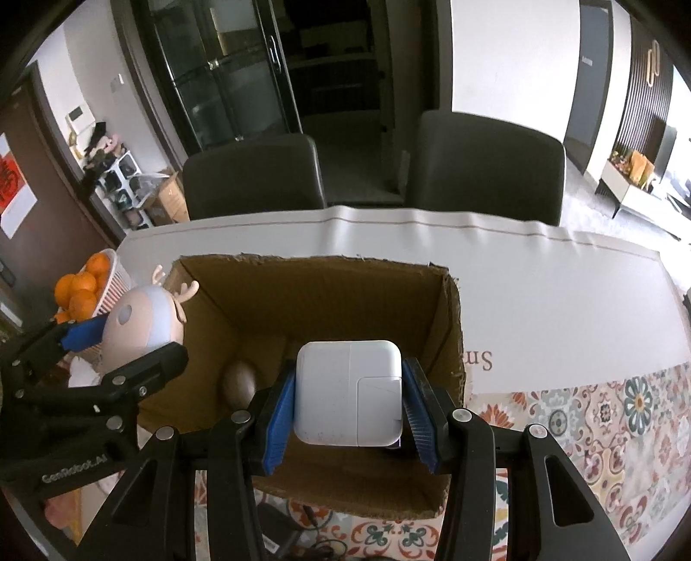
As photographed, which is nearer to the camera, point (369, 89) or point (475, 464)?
point (475, 464)

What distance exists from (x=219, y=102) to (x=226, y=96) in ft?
0.198

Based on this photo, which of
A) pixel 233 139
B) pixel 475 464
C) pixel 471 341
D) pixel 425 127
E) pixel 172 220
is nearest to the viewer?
pixel 475 464

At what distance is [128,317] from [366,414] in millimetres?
139

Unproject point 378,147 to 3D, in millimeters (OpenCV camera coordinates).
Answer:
(244, -1244, 1951)

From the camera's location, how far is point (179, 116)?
3.427 ft

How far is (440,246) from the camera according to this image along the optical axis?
0.376 m

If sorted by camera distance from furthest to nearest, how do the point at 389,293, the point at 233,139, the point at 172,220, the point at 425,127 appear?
the point at 172,220 > the point at 233,139 > the point at 425,127 > the point at 389,293

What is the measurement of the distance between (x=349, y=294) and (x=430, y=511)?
15.8cm

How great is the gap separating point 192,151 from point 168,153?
0.163 meters

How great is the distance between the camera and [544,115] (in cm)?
74.3

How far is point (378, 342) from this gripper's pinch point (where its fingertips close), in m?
0.031

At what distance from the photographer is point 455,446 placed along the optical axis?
0.063 m

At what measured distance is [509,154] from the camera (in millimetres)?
449

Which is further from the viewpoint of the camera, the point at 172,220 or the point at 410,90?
the point at 172,220

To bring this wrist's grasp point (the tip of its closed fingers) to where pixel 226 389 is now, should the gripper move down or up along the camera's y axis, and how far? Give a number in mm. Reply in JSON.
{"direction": "down", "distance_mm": 65}

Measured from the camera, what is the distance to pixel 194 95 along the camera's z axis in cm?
95.9

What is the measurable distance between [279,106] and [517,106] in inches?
44.61

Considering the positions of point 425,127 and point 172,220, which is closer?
point 425,127

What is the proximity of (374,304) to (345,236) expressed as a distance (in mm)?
226

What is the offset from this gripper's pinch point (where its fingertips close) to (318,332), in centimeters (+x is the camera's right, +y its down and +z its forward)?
(-3.4, 0.1, 15.0)

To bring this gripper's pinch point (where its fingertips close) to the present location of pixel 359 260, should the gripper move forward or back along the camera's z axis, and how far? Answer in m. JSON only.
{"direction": "forward", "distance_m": 0.049}

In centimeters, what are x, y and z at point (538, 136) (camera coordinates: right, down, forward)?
(42.5, -36.2, 40.1)

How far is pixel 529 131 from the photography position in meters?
0.407

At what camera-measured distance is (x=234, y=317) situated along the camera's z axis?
0.948 ft

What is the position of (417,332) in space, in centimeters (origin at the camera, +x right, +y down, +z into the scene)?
(6.2, 3.3, 23.8)

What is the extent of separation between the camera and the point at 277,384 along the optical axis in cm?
9.4
